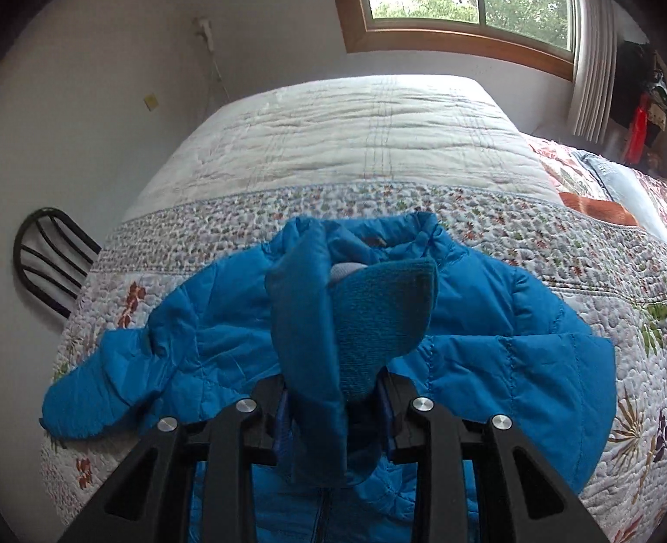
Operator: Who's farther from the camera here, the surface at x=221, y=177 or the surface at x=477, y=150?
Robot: The surface at x=221, y=177 is further away.
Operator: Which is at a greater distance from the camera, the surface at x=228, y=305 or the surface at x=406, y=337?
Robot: the surface at x=228, y=305
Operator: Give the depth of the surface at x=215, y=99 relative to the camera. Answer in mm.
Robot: Somewhere near 1416 mm.
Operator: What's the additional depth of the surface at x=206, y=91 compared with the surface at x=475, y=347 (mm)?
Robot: 1139 mm.
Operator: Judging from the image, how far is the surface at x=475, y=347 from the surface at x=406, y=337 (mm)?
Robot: Looks like 148 mm.
